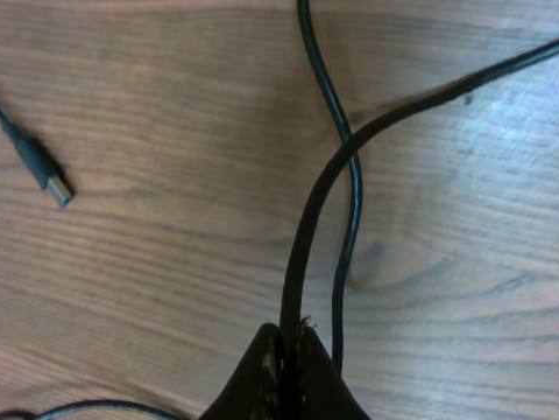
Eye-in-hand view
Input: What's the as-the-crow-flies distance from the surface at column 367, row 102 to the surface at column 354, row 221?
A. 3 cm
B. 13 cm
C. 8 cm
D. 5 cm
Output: D
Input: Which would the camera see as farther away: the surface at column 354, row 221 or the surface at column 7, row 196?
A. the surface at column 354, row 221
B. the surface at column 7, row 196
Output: B
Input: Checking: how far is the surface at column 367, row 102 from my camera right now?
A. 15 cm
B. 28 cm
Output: A
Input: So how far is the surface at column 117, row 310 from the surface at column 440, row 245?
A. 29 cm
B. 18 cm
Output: B
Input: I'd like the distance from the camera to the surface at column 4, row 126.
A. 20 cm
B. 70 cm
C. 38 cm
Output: A
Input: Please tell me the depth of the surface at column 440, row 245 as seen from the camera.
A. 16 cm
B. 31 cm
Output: A
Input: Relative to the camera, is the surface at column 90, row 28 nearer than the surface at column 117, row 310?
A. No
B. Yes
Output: B
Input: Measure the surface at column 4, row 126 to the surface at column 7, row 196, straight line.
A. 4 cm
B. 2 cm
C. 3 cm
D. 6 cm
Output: A
